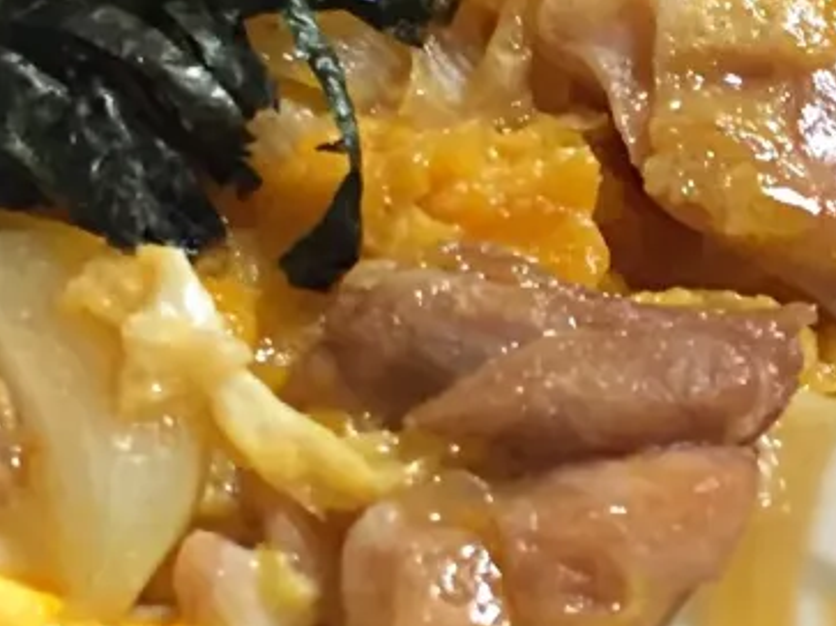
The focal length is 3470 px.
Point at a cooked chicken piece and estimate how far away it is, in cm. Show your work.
Position in the image: (551, 360)
Edges: (321, 341), (795, 383)
Apparent size = √((795 - 321)² + (383 - 341)²) = 476 px
Physical size ≈ 4.9 cm
Depth = focal length · physical size / apparent size = 3470 · 4.9 / 476 = 35.7 cm
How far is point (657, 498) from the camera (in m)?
0.348
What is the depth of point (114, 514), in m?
0.349
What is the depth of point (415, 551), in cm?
34.4
